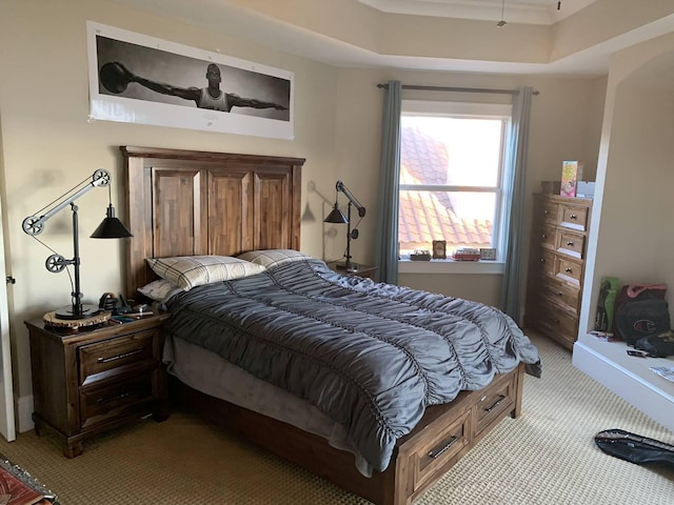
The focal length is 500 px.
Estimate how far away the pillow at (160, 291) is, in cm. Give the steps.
Edge pixels: (137, 289), (183, 291)
True span ≈ 27.1 cm
Apparent span = √((183 − 137)² + (291 − 289)²) = 46 px
Distance = focal length × true span ÷ apparent span = 500 × 27.1 ÷ 46 = 294.6 cm
